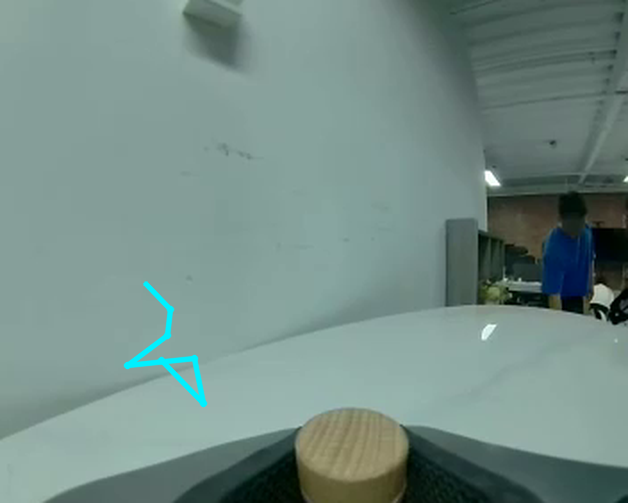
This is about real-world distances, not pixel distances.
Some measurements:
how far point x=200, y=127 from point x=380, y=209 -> 0.473 m
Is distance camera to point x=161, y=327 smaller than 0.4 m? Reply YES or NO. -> YES
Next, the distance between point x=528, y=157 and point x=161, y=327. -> 5.028 m
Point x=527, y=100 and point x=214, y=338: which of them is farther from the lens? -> Point x=527, y=100
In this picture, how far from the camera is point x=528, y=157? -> 3.472 m
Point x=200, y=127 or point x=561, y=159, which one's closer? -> Point x=200, y=127
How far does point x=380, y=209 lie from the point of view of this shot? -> 0.700 m
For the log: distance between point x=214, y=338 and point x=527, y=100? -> 3.368 m
